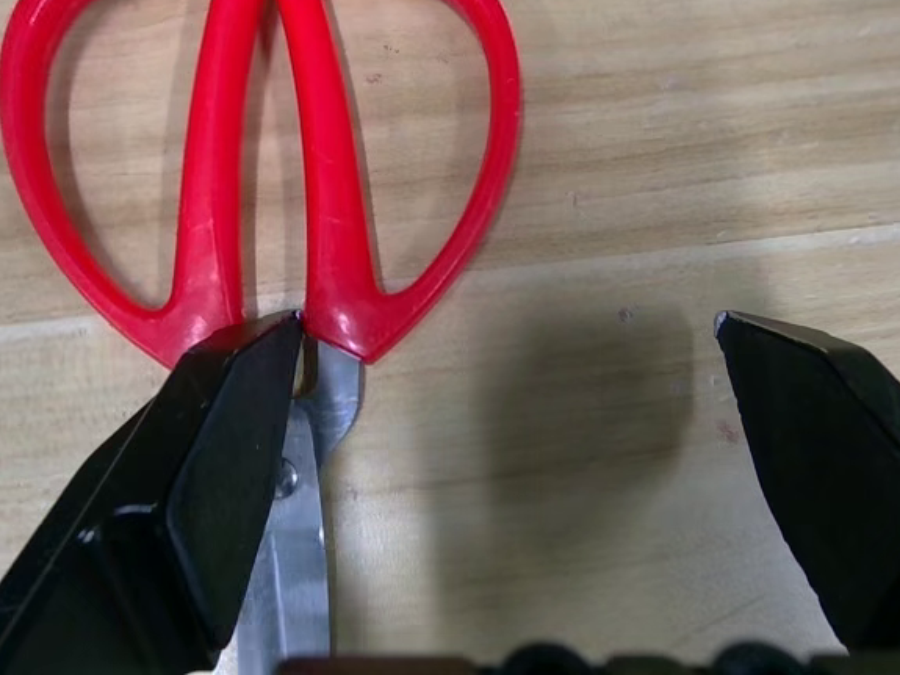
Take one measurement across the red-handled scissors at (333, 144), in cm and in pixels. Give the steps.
Real size: about 8.8 cm
Endpoints: (5, 144), (515, 144)
Size in pixels = 515 - 5 = 510 px
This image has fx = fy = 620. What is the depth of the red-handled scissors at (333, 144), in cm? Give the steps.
Depth = focal length * real size / size in pixels = 620 * 8.8 / 510 = 10.7 cm
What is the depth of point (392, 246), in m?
0.113
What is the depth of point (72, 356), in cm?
10.8
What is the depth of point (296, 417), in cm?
10.2
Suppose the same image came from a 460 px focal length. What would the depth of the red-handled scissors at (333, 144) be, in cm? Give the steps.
Depth = focal length * real size / size in pixels = 460 * 8.8 / 510 = 7.9 cm
